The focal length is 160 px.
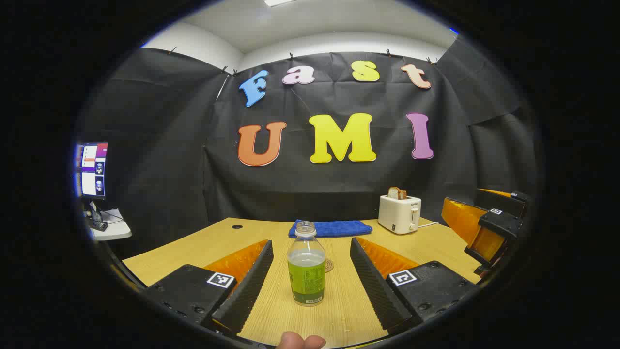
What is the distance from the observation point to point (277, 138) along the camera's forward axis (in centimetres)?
76.0

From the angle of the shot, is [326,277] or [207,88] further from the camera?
[207,88]

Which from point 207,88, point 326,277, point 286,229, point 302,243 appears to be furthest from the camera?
point 207,88

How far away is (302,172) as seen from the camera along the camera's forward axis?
72.3 cm

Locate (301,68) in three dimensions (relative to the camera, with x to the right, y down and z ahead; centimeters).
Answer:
(-6.0, -84.4, 79.5)

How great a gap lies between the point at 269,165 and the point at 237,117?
1.459ft

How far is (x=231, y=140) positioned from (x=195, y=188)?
0.384 metres

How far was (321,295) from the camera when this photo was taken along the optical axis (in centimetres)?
17.9

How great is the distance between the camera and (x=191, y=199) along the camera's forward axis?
0.675 meters

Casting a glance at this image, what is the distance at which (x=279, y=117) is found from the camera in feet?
2.549

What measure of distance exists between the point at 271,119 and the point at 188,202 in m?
0.711

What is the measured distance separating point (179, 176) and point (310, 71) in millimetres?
1072

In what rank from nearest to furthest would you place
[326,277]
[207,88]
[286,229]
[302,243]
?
[302,243]
[326,277]
[286,229]
[207,88]

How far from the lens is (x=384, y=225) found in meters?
0.572

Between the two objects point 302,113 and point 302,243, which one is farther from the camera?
point 302,113

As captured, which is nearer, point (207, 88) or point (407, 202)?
point (407, 202)

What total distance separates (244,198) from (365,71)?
1.118 meters

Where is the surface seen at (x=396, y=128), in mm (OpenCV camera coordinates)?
(458, -300, 689)

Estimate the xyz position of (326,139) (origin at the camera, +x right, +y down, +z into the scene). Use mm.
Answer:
(80, -209, 710)

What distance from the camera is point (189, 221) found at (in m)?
0.635

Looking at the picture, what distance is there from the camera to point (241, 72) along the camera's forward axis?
891 millimetres

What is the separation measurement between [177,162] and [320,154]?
31.45 inches

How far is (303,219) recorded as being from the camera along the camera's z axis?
72.5cm
